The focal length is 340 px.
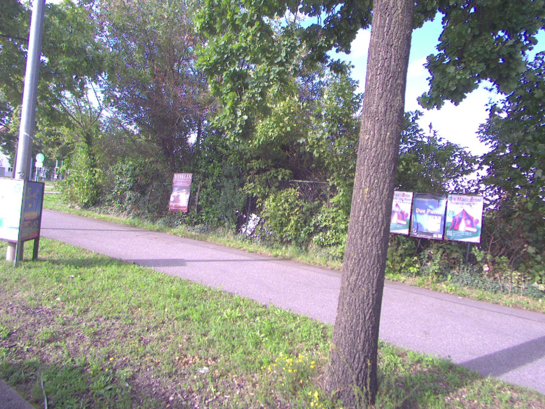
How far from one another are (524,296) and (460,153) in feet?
10.0

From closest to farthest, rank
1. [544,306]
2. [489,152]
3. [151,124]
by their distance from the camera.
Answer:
1. [544,306]
2. [489,152]
3. [151,124]

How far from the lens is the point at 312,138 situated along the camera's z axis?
7.39m

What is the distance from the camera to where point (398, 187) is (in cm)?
218

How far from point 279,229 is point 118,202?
704cm

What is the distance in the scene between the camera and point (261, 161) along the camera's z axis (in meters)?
10.5

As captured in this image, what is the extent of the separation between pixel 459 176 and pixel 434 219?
1.04m

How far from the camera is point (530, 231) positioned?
6055 mm

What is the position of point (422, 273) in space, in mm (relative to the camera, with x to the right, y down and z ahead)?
(3040, 1344, 6739)

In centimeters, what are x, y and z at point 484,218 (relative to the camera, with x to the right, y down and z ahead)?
(399, 26, 631)

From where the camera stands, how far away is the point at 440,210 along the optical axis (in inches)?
262

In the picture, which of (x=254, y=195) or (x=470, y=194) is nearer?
(x=470, y=194)

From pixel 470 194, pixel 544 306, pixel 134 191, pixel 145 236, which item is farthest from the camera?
pixel 134 191

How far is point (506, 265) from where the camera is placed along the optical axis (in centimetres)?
619

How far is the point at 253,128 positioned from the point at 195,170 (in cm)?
667

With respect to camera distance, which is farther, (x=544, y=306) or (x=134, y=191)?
(x=134, y=191)

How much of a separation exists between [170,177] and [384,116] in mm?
10133

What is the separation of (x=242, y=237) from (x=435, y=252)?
476cm

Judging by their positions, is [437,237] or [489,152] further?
[489,152]

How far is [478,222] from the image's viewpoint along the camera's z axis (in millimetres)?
6328

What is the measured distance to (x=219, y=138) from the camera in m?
10.0

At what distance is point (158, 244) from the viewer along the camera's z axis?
26.8 ft

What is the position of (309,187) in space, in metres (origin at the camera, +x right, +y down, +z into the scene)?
(1.01, -0.44, 9.29)
